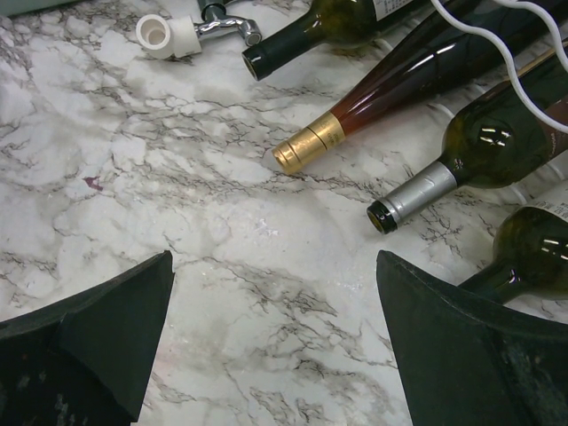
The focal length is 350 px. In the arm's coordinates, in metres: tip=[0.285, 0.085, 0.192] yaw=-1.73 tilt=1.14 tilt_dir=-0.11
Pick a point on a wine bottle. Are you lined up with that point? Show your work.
Wine bottle: pixel (346, 24)
Going straight down, the gripper lands at: (303, 287)
Gap right in the image ≈ 0.049 m
Gap up in the image ≈ 0.227 m
Image right, in the arm's axes = (cos(yaw), sin(yaw)) = (cos(-1.73), sin(-1.73)) = (-0.159, -0.987)
Image up, in the arm's axes = (-sin(yaw), cos(yaw)) = (0.987, -0.159)
Move = gap right × image right + gap up × image up = 0.049 × (-0.159, -0.987) + 0.227 × (0.987, -0.159) = (0.216, -0.084) m
New position = tip + move = (0.285, 0.085) + (0.216, -0.084) = (0.501, 0.001) m
Distance to move = √(0.216² + (-0.084)²) = 0.232 m
Lined up (within 0.02 m)? 0.232 ≥ 0.02, so no
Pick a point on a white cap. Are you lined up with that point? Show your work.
White cap: pixel (162, 37)
Going straight down, the gripper lands at: (303, 287)
Gap right in the image ≈ -0.134 m
Gap up in the image ≈ 0.247 m
Image right, in the arm's axes = (cos(yaw), sin(yaw)) = (cos(-1.73), sin(-1.73)) = (-0.159, -0.987)
Image up, in the arm's axes = (-sin(yaw), cos(yaw)) = (0.987, -0.159)
Move = gap right × image right + gap up × image up = -0.134 × (-0.159, -0.987) + 0.247 × (0.987, -0.159) = (0.265, 0.093) m
New position = tip + move = (0.285, 0.085) + (0.265, 0.093) = (0.550, 0.178) m
Distance to move = √(0.265² + 0.093²) = 0.281 m
Lined up (within 0.02 m)? 0.281 ≥ 0.02, so no
